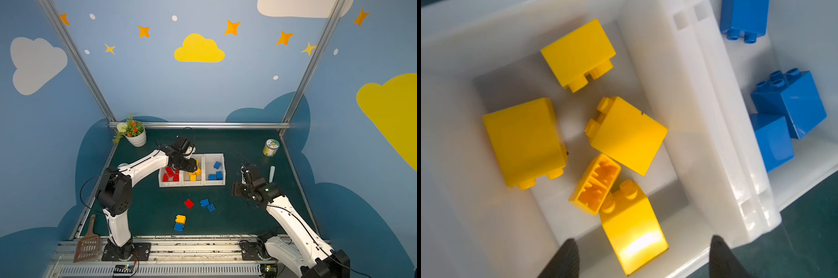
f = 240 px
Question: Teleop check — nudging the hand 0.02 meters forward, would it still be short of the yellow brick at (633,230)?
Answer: yep

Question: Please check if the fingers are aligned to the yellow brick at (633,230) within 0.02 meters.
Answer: nope

